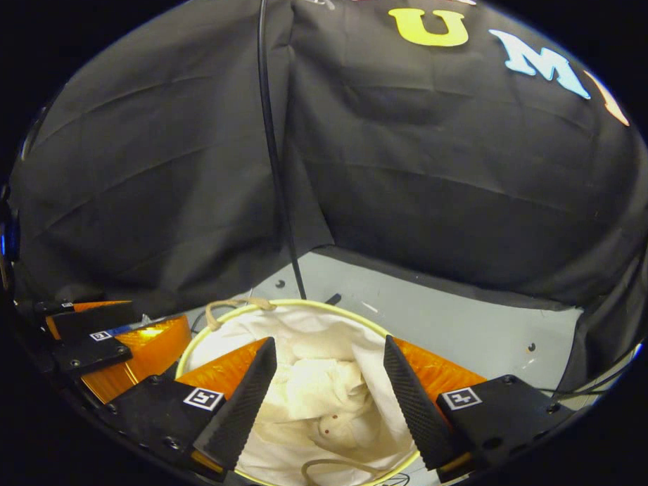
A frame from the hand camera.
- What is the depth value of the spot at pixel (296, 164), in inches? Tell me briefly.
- The depth of the spot at pixel (296, 164) is 40.0 inches.
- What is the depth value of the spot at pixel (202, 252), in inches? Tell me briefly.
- The depth of the spot at pixel (202, 252) is 33.7 inches.
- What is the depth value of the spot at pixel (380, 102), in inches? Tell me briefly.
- The depth of the spot at pixel (380, 102) is 26.5 inches.
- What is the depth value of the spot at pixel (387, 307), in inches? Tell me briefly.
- The depth of the spot at pixel (387, 307) is 36.4 inches.
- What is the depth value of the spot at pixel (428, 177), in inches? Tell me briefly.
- The depth of the spot at pixel (428, 177) is 30.2 inches.
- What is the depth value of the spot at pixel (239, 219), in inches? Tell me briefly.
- The depth of the spot at pixel (239, 219) is 36.5 inches.
